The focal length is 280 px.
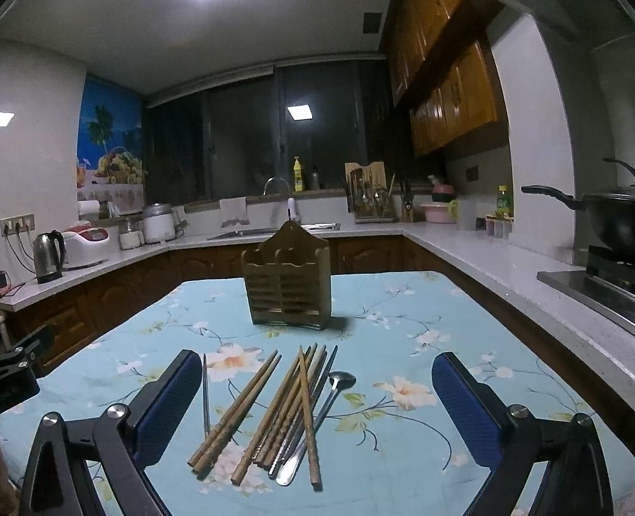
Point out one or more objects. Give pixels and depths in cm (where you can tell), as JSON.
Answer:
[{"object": "thin metal utensil", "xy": [205, 395], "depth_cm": 29.2}, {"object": "brown wooden utensil holder", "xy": [287, 286], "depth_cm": 47.6}, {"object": "metal spoon", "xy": [332, 400], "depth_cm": 28.2}, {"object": "black wok", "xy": [627, 220]}, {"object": "light blue floral cloth", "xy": [399, 480], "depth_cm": 16.2}]

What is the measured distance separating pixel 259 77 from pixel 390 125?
3.979 feet

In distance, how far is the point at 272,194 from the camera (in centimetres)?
204.0

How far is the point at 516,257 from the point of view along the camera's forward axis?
0.649 m

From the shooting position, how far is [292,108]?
2071mm

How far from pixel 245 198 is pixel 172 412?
2.100 metres

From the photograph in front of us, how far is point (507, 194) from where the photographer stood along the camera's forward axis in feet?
3.574

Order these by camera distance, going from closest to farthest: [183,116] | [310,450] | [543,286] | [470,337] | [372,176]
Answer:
[310,450]
[470,337]
[543,286]
[372,176]
[183,116]

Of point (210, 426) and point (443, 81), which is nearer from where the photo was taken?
point (210, 426)

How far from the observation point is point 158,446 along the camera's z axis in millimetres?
59

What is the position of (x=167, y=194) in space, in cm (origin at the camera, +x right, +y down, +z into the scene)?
(-139.1, -61.3, 226.7)

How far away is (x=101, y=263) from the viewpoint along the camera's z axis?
3.798 ft

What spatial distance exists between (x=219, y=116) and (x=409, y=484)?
8.650 ft

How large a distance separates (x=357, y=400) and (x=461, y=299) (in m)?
0.377

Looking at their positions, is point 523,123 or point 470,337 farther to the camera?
point 523,123

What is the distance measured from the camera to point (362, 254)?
1501 millimetres

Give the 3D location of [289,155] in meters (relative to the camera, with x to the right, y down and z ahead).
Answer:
(-0.228, -0.828, 2.128)

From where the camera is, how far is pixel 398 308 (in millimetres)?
533
